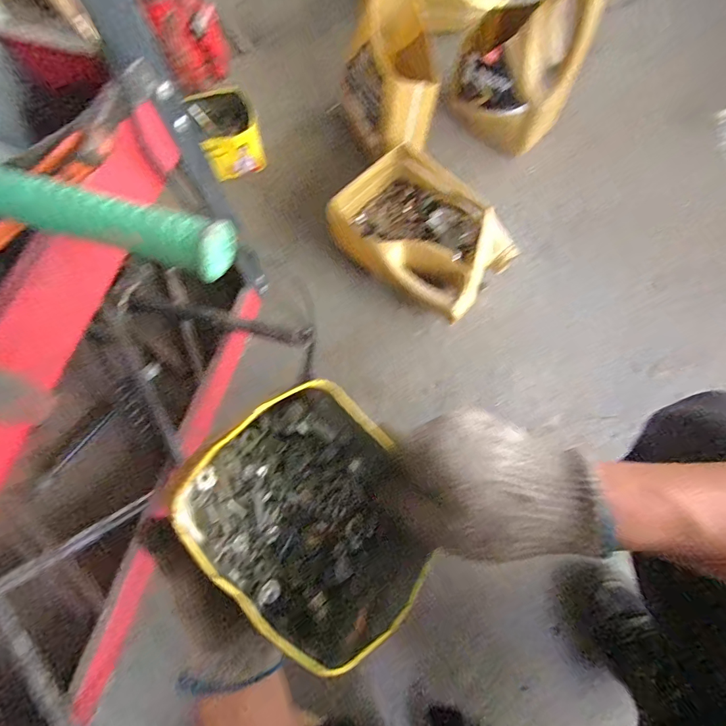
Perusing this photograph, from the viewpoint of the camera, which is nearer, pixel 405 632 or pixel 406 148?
pixel 405 632

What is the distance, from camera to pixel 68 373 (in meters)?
0.581

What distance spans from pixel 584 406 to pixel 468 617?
15.28 inches

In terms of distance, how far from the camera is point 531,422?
2.174 ft

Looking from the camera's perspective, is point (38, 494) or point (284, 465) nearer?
point (284, 465)

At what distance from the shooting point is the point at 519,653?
588 millimetres

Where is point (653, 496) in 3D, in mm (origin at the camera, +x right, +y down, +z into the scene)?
(153, 70, 212)

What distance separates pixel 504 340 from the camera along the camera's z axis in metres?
0.708

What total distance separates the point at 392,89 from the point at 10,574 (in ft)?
2.844

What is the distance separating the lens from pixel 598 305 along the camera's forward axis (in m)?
0.722

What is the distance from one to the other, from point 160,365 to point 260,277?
0.634ft

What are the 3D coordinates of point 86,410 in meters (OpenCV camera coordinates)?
(-0.408, 0.070, 0.597)

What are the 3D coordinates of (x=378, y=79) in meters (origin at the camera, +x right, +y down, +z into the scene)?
(0.026, -0.476, 0.680)

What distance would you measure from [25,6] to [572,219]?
3.239 ft

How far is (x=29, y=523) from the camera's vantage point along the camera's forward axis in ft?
1.670

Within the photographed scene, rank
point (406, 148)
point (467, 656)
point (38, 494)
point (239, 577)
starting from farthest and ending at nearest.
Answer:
point (406, 148)
point (467, 656)
point (38, 494)
point (239, 577)

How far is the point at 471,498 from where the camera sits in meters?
0.217

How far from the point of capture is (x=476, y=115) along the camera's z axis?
798 mm

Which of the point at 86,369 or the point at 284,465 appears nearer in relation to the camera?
the point at 284,465

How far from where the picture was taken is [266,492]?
28.6 cm

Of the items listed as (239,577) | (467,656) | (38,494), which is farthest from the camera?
(467,656)

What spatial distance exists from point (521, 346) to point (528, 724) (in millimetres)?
543

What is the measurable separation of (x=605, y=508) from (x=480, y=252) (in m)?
0.525
